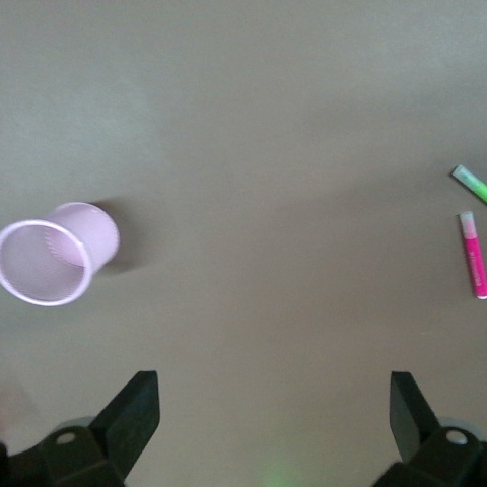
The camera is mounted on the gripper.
Could you check if the pink marker at 473,251 is to the left or right of the pink cup at 45,259 in this image?
Right.
Does moving the gripper forward 10 cm result in the fingertips passing the pink cup at 45,259?
No.
Quick check: if the gripper pushes 90 cm straight ahead, do the fingertips stop short of the pink marker at 473,251?
No.
